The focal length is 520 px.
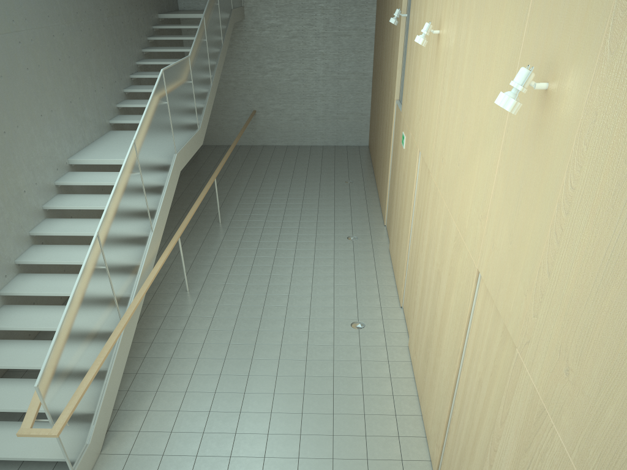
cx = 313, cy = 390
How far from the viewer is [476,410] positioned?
3.49m

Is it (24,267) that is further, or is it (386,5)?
(386,5)

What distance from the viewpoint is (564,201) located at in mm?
2154

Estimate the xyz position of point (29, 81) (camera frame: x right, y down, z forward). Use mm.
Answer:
(-3483, -3785, 6370)

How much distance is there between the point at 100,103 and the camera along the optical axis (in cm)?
834

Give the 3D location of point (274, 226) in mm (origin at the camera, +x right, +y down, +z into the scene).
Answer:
(-711, -2999, 9513)

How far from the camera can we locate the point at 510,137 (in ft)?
9.25

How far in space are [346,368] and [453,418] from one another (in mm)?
2078

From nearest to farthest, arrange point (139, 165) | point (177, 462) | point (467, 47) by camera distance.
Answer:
point (467, 47), point (177, 462), point (139, 165)

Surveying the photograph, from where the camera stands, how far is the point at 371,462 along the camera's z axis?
4.85 meters

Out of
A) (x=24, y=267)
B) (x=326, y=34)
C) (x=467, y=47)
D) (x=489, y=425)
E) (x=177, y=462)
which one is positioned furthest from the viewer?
(x=326, y=34)

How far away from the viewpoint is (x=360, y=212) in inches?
396

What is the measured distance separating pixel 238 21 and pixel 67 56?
6.93 metres

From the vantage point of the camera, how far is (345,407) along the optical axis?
548 cm

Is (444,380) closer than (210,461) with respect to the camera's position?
Yes

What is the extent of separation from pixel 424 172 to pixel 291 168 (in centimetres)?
764

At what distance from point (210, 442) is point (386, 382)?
2060mm

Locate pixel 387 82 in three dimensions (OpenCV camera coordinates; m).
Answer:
(1.34, -5.60, 9.44)

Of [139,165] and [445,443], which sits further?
[139,165]

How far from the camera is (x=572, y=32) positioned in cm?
211

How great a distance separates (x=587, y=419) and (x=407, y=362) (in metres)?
4.20

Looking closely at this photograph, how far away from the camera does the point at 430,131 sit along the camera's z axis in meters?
5.18

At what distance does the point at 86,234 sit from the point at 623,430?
21.0ft
